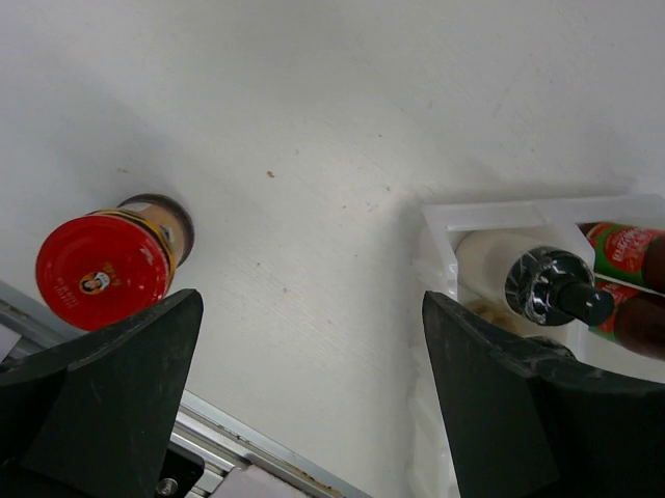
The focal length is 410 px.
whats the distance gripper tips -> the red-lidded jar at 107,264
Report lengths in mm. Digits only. 127
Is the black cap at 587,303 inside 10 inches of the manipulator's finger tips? Yep.
